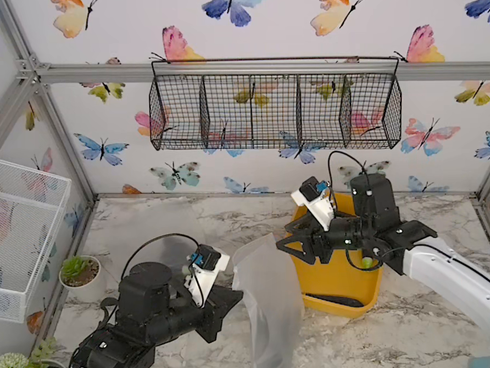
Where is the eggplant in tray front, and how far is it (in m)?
(344, 301), 0.961 m
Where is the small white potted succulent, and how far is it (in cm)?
(77, 275), 94.7 cm
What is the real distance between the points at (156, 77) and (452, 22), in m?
0.661
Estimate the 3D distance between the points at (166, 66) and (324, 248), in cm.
57.2
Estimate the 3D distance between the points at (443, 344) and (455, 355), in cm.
3.3
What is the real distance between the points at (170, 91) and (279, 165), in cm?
37.1
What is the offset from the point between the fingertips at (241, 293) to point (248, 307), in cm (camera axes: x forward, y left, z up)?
0.1, -1.1, -2.5
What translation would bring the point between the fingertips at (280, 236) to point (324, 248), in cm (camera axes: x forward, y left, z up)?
-7.4, -7.5, -2.2
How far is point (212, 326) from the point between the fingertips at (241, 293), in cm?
11.0
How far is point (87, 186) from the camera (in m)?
1.216
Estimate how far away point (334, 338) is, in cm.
94.5
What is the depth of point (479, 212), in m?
1.226
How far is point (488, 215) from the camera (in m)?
1.243
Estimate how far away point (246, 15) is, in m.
0.882
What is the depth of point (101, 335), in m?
0.547
